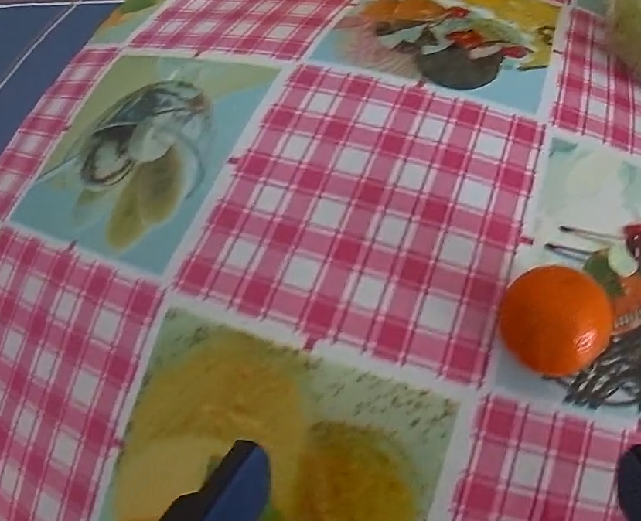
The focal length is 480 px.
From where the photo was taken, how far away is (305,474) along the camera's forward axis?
0.476ft

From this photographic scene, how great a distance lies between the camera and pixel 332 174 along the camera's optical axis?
0.636ft

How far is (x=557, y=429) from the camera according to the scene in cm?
13.8

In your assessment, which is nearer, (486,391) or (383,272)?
(486,391)

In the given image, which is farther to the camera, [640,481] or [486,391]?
[486,391]

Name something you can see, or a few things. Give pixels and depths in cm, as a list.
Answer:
- desk (356, 202): 18.7 cm
- orange (554, 319): 12.7 cm

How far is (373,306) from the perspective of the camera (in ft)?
0.547

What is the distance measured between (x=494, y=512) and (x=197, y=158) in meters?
0.185

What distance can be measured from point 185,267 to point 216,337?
0.107ft

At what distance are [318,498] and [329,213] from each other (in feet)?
0.344

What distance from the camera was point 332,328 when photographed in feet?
0.541

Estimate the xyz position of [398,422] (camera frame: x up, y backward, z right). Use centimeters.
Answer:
(-5.3, -14.8, 2.5)

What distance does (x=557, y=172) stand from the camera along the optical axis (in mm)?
181

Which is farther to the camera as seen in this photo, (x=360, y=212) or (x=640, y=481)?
(x=360, y=212)

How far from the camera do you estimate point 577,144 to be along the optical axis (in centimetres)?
18.5

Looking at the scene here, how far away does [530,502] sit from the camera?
129 millimetres

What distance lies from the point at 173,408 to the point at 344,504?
0.228 feet

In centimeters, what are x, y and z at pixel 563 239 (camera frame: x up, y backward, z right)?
(1.0, -16.8, 9.4)
